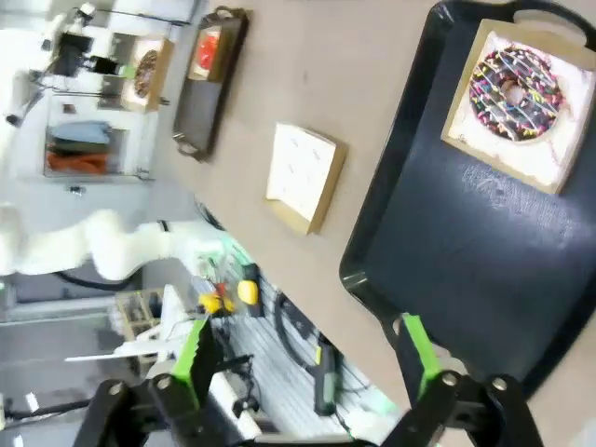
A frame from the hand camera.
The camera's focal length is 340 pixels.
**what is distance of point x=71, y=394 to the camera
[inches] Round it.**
roughly 104in

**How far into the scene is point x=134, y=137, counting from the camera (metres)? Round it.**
roughly 3.65m

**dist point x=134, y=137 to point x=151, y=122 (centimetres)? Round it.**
roughly 27cm

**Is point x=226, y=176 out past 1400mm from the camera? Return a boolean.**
false

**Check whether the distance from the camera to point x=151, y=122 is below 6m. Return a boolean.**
true

